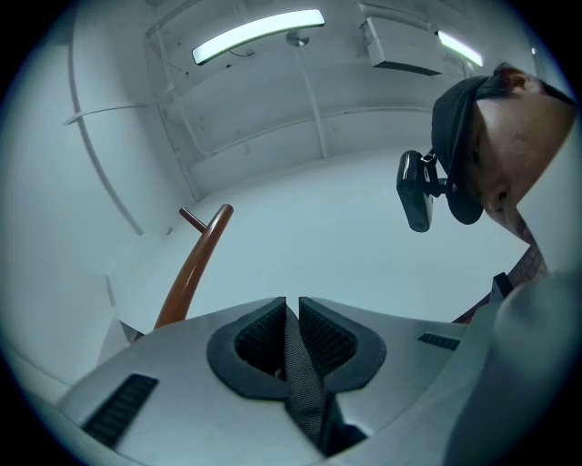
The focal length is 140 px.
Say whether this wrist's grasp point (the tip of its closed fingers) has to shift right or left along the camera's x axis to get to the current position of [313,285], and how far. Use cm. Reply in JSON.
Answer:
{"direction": "right", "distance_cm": 5.9}

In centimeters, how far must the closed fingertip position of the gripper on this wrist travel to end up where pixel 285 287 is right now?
35.2

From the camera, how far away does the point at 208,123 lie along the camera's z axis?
4.098 ft

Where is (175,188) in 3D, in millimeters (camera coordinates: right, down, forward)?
(-1378, -498, 1300)

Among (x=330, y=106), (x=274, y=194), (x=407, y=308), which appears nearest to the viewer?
(x=407, y=308)

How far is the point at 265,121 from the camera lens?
1312 millimetres

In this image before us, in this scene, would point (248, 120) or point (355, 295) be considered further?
point (248, 120)

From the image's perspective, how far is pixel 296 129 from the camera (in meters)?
1.295

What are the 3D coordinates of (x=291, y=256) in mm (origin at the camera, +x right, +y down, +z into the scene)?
(-2, 99, 533)

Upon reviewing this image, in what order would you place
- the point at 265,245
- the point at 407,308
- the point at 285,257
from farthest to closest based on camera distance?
the point at 265,245 > the point at 285,257 > the point at 407,308

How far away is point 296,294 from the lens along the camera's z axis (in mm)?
406

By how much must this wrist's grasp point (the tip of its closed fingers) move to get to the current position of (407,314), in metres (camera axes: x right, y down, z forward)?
(0.289, 0.161, 0.148)

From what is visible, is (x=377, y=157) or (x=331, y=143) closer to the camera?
(x=377, y=157)

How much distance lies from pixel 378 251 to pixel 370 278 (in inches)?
4.37

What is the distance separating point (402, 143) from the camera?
1296mm

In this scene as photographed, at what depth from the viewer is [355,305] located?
1.076 feet

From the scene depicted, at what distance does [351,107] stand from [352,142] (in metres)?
0.414

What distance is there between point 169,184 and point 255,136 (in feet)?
3.723

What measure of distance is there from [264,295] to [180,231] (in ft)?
3.880

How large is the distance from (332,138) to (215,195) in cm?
154.8

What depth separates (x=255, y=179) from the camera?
151.5 cm

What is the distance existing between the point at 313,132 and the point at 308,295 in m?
1.581

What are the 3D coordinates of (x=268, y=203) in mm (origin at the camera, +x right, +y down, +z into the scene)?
(-164, -195, 954)

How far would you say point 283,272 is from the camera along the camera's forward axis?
48.3 centimetres

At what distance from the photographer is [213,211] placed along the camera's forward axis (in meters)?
1.185

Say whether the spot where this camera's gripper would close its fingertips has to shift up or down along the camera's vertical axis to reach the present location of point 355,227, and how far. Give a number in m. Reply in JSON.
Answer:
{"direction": "up", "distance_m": 0.070}

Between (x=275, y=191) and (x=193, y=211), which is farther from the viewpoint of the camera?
(x=193, y=211)
